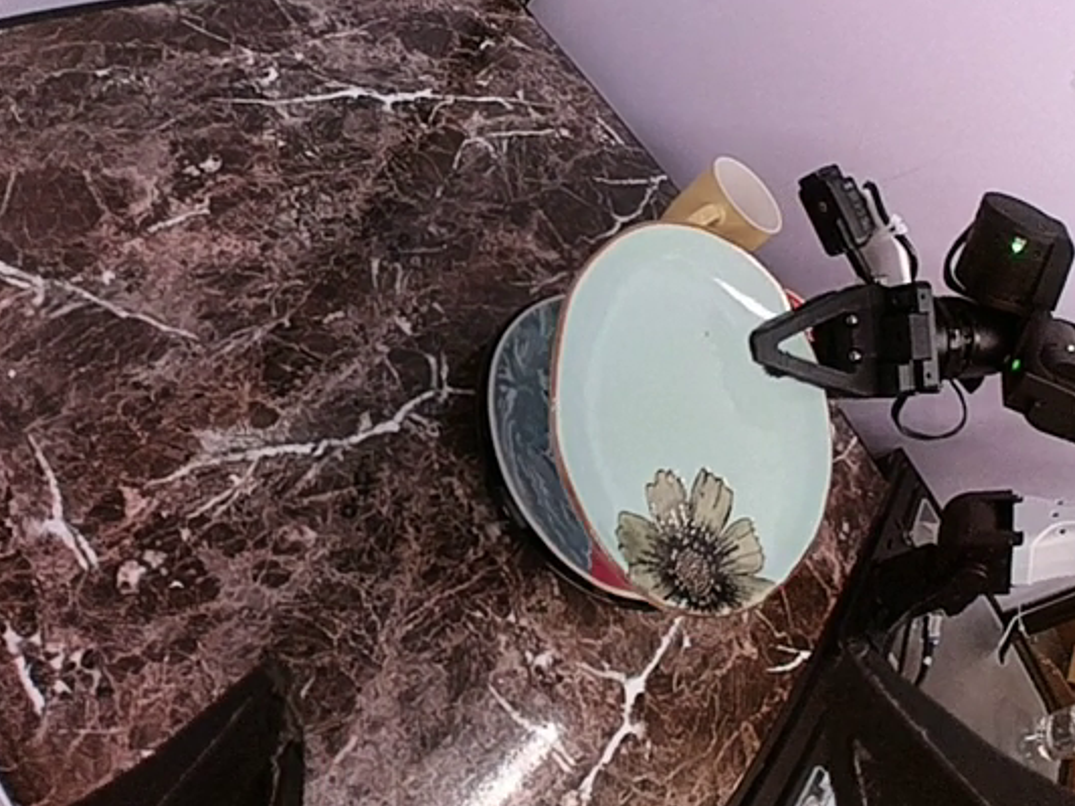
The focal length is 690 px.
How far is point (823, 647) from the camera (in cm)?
49.5
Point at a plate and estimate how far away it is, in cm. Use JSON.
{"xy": [696, 457], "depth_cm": 34.0}
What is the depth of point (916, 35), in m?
0.572
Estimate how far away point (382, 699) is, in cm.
30.2
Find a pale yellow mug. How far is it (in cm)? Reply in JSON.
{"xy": [726, 200], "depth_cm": 53.5}
